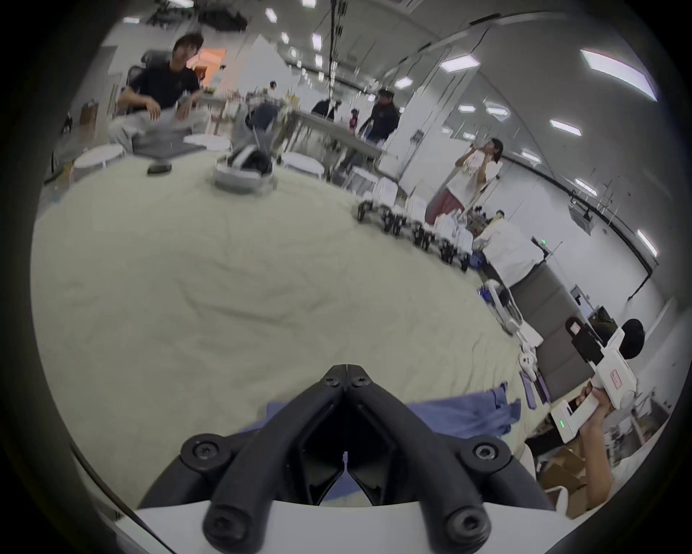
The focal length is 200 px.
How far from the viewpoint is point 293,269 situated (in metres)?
0.400

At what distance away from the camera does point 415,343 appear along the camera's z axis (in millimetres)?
406

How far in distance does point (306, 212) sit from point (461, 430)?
0.687 m

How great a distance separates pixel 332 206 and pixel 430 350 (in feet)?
1.955

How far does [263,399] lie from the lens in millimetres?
205

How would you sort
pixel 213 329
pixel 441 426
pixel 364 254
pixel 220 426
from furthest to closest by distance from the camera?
1. pixel 364 254
2. pixel 441 426
3. pixel 213 329
4. pixel 220 426

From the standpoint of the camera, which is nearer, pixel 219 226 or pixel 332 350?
pixel 332 350

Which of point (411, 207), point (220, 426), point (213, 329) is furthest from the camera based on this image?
point (411, 207)

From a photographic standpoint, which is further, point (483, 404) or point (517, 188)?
point (517, 188)

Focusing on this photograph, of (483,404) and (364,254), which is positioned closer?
(483,404)

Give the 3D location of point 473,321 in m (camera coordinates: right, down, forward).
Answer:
(0.442, 0.156, 0.616)

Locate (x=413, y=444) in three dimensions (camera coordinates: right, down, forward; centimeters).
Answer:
(2.1, 5.3, 4.8)

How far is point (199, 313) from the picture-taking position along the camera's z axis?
0.784 feet

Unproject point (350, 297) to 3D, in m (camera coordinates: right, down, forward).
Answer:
(0.007, 0.041, 0.417)

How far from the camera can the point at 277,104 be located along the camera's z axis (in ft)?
4.887

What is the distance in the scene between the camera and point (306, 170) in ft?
3.649

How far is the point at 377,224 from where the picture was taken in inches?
32.72

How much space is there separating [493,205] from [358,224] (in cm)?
861.7

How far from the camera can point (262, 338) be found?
265 millimetres

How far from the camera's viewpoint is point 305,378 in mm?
252

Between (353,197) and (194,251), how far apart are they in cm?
78.9

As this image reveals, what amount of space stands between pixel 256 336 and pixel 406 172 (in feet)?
19.369

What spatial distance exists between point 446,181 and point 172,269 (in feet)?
13.601
